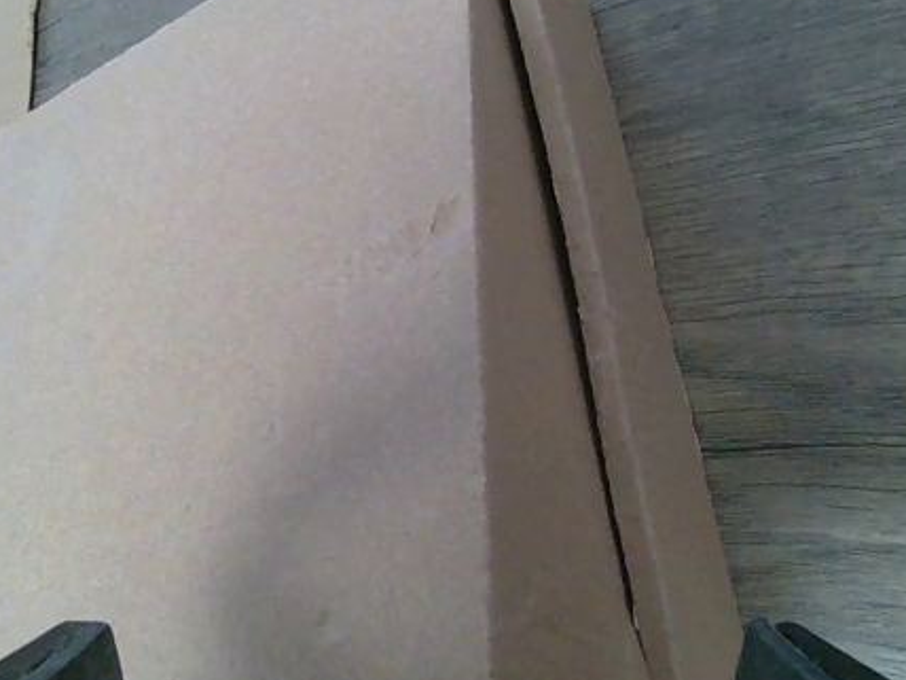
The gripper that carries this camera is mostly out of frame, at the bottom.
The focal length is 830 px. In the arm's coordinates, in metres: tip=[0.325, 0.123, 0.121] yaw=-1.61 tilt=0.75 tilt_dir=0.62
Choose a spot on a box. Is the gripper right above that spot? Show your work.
Box: pixel (166, 458)
Where the gripper would land: (436, 668)
Error right in the image ~ -0.057 m
Error up in the image ~ 0.026 m
Image right, in the arm's axes = (cos(yaw), sin(yaw)) = (cos(-1.61), sin(-1.61)) = (-0.039, -0.999)
Image up, in the arm's axes = (-sin(yaw), cos(yaw)) = (0.999, -0.039)
Move = error right * image right + error up * image up = -0.057 * (-0.039, -0.999) + 0.026 * (0.999, -0.039) = (0.028, 0.056) m
Goal = tip + move = (0.325, 0.123) + (0.028, 0.056) = (0.353, 0.179) m
Length of the move = sqrt(0.028**2 + 0.056**2) = 0.063 m
Lined up (within 0.02 m)? 0.063 >= 0.02, so no
